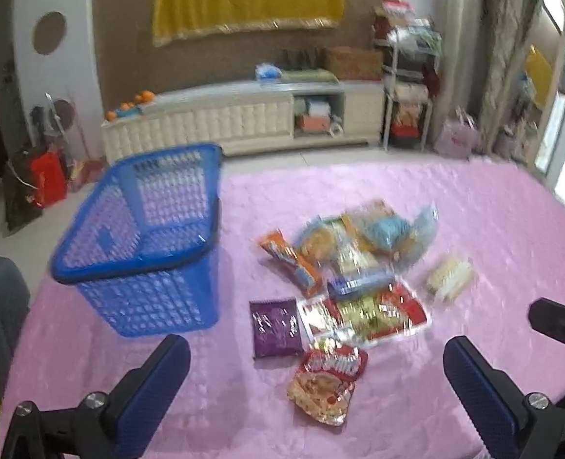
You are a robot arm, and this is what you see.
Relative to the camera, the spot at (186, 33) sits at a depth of 139.3 centimetres.
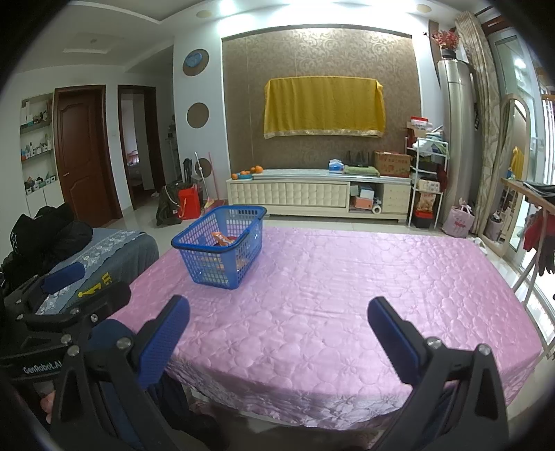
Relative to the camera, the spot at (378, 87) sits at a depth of 138.2 centimetres.
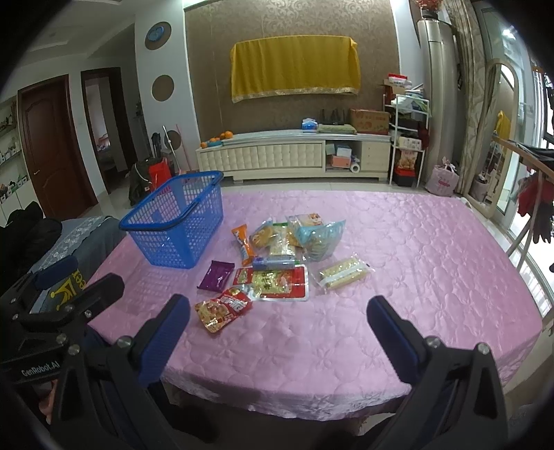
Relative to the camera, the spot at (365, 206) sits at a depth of 52.9 centimetres.
